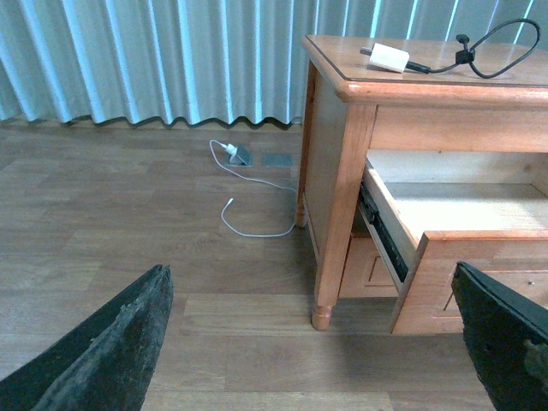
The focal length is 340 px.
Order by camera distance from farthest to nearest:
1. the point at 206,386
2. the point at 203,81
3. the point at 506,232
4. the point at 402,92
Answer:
the point at 203,81, the point at 206,386, the point at 402,92, the point at 506,232

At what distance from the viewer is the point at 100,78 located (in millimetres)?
1479

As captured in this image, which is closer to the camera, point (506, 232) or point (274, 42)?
point (506, 232)

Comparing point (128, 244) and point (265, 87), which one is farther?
point (265, 87)

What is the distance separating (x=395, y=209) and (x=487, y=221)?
0.221 meters

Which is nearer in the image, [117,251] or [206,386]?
[206,386]

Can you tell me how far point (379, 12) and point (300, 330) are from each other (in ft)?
4.217

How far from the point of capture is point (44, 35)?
4.504 feet

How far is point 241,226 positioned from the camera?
100.1 centimetres

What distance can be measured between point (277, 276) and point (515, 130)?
567mm

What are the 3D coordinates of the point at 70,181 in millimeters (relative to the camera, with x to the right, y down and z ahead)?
(-701, -98, 1169)

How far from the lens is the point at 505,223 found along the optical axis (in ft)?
1.717

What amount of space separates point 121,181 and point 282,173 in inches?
22.62

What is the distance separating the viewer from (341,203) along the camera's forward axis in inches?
19.95

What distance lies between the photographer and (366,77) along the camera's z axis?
0.409 m

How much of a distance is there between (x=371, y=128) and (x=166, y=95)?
1.288 m

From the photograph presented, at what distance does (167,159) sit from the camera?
133.7 cm

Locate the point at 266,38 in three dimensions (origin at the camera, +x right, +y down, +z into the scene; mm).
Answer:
(-30, -722, 1425)

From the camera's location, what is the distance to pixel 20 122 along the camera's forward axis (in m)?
1.597

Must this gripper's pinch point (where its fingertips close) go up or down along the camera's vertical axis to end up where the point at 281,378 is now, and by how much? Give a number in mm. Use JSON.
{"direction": "down", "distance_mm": 288}

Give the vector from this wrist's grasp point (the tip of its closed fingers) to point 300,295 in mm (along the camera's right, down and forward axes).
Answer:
(52, 176, 689)

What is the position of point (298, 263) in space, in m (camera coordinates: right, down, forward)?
(0.063, 0.136, 0.882)

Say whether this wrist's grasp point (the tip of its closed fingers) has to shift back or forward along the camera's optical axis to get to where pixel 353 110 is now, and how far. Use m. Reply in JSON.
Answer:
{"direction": "forward", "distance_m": 0.323}

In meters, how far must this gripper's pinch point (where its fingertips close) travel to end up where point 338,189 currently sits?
0.404

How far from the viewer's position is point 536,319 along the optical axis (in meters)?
0.073

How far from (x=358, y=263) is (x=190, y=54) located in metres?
1.228

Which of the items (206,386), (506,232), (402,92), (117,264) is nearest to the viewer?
(506,232)
